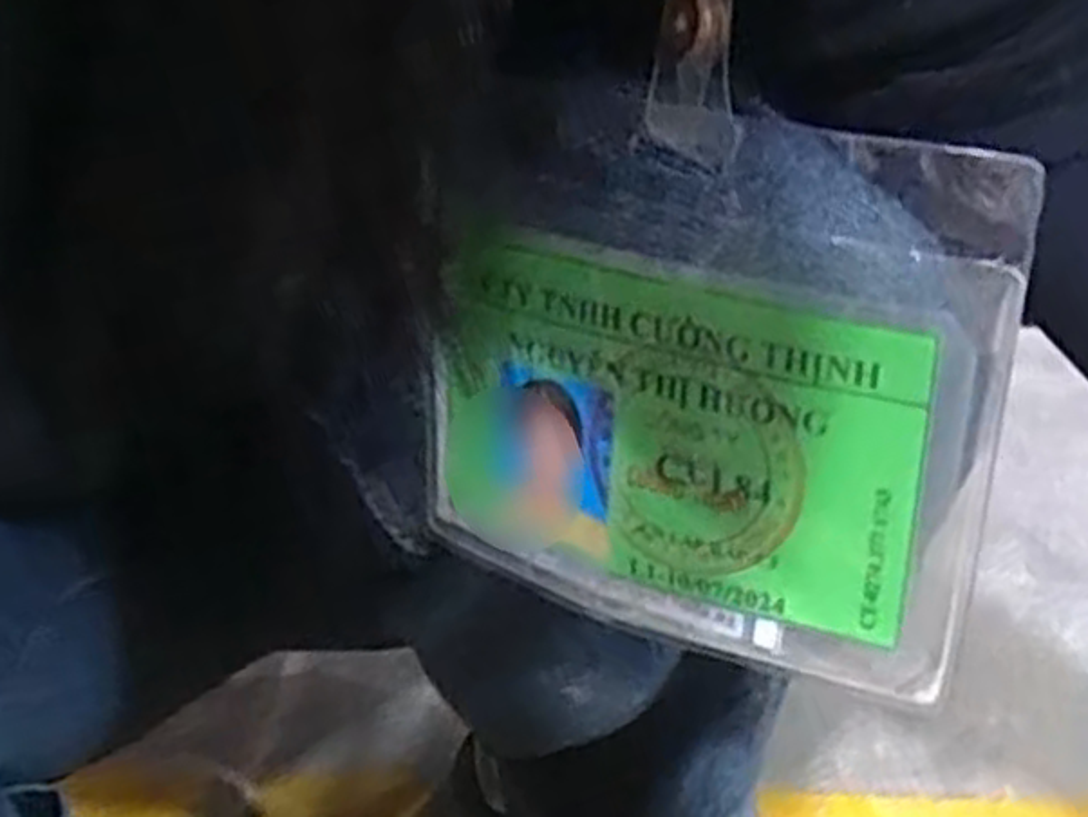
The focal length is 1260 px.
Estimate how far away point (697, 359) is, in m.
0.192
